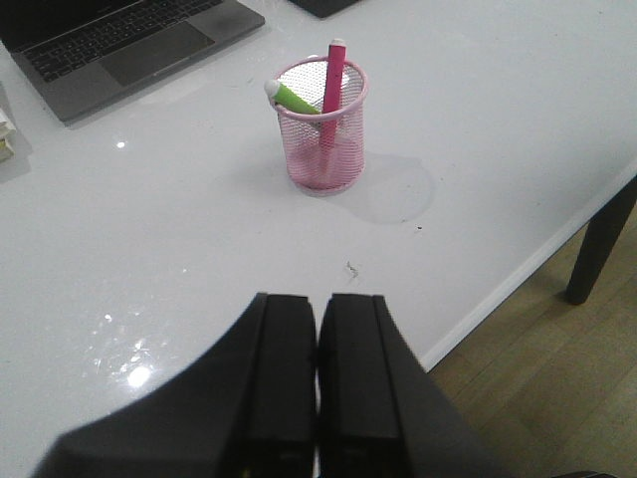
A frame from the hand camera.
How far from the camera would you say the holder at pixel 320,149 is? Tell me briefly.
0.440 metres or so.
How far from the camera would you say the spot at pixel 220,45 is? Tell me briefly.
0.661 metres or so.
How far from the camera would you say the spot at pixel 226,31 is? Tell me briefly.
0.677 metres or so.
